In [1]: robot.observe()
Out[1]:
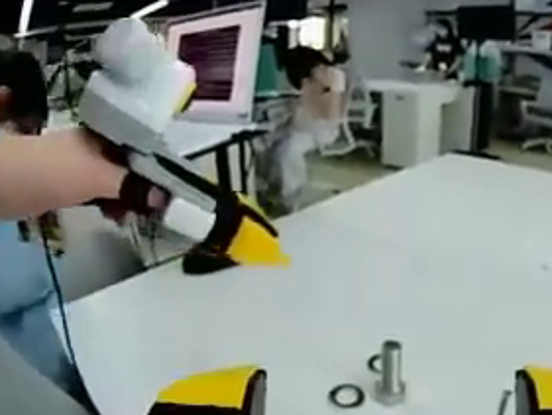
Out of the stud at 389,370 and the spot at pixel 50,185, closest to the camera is the spot at pixel 50,185.
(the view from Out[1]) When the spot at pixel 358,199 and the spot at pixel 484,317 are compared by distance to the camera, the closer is the spot at pixel 484,317.
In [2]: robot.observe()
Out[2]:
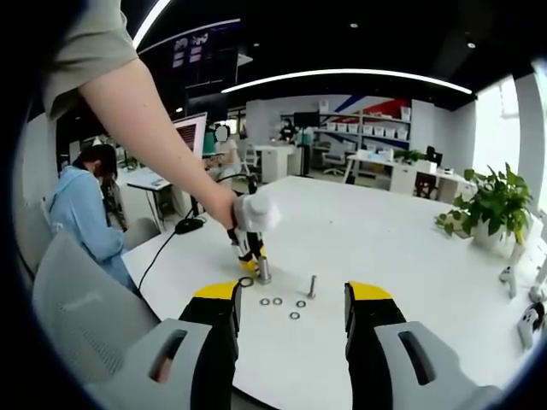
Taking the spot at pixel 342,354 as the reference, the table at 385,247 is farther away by 11.2 inches.
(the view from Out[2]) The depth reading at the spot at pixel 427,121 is 137.5 inches.
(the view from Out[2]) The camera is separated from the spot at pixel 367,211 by 29.3 inches.
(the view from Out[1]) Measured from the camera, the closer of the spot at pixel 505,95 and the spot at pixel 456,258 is the spot at pixel 456,258.
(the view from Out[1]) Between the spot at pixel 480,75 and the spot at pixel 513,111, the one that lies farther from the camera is the spot at pixel 513,111.
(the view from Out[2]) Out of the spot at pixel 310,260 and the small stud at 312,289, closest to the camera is the small stud at 312,289.
